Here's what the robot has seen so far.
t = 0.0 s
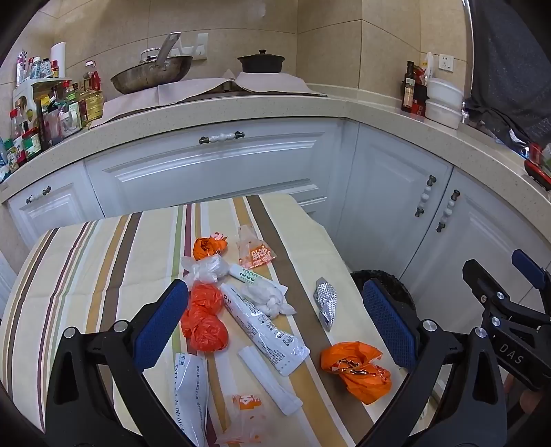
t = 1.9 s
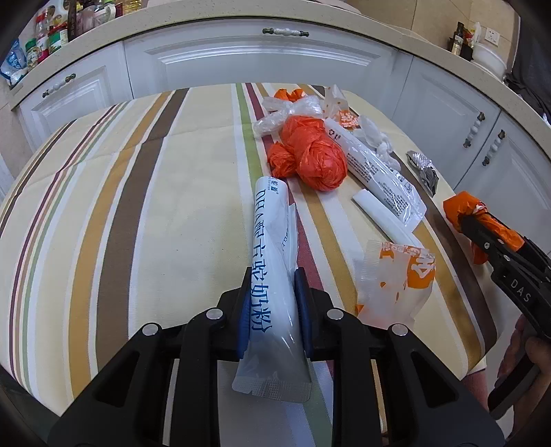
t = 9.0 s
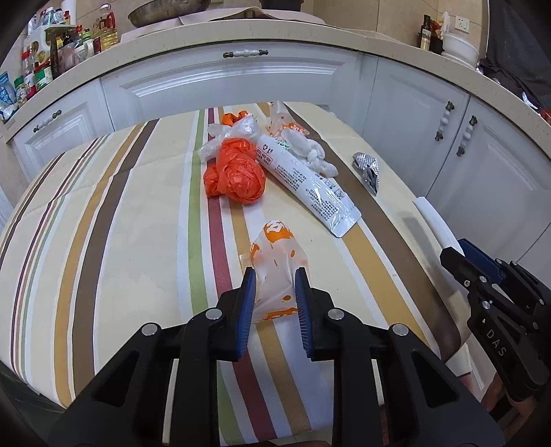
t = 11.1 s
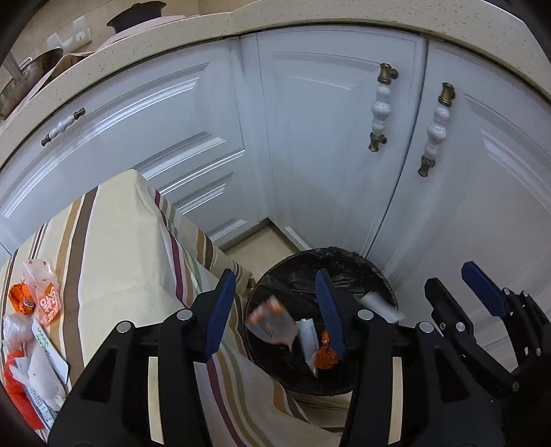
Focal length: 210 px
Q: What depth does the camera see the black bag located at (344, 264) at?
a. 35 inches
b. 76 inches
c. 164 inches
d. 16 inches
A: d
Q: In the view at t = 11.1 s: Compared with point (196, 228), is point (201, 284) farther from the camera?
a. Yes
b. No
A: b
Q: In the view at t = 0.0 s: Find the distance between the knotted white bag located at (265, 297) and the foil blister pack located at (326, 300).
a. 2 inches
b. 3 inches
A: b
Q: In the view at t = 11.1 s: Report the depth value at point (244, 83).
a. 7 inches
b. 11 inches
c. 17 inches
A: c
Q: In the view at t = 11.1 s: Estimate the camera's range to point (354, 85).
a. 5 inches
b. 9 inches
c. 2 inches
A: b
